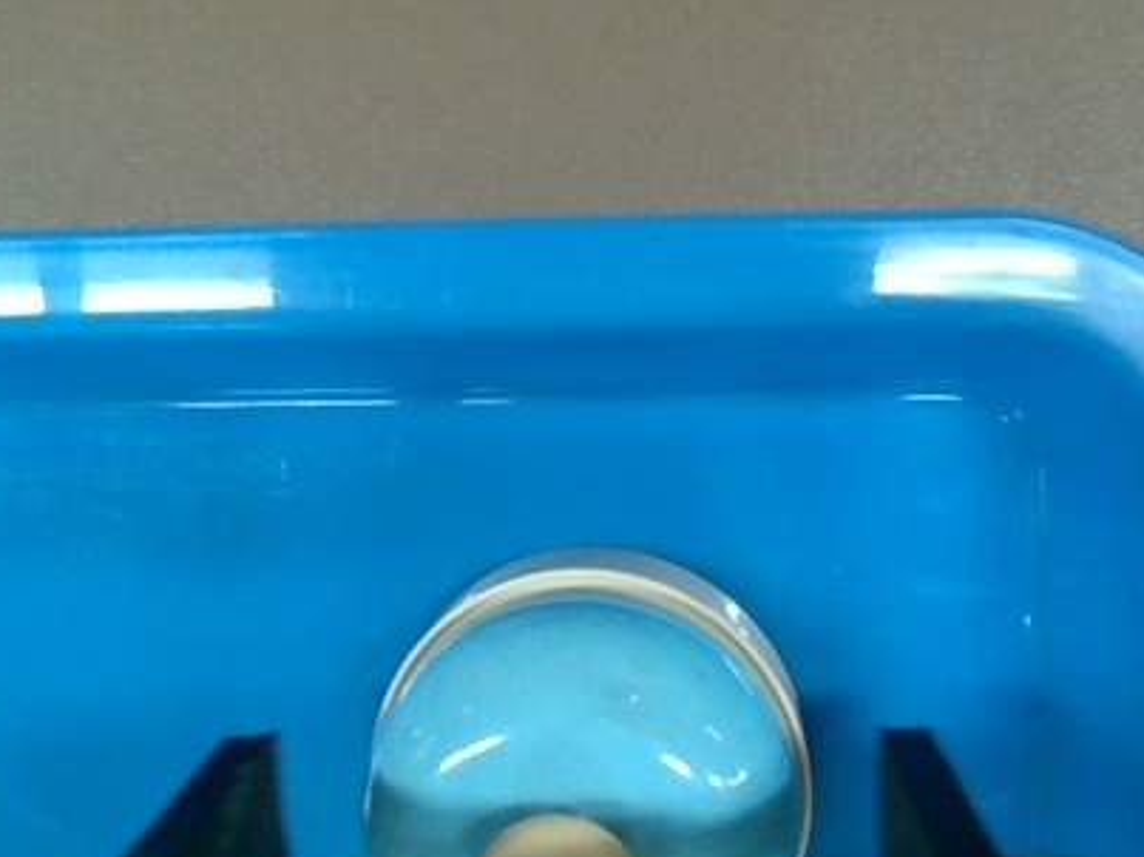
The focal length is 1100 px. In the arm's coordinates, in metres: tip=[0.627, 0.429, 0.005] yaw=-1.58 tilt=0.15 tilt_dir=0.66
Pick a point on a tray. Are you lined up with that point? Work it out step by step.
Tray: pixel (97, 503)
Going straight down, the gripper lands at: (578, 758)
Offset right in the image ≈ -0.078 m
Offset up in the image ≈ 0.038 m
Image right, in the arm's axes = (cos(yaw), sin(yaw)) = (cos(-1.58), sin(-1.58)) = (-0.009, -1.000)
Image up, in the arm's axes = (-sin(yaw), cos(yaw)) = (1.000, -0.009)
Move = offset right × image right + offset up × image up = -0.078 × (-0.009, -1.000) + 0.038 × (1.000, -0.009) = (0.039, 0.078) m
Target = tip + move = (0.627, 0.429) + (0.039, 0.078) = (0.666, 0.507) m
Distance to move = √(0.039² + 0.078²) = 0.087 m
Lined up (within 0.02 m)? 0.087 ≥ 0.02, so no
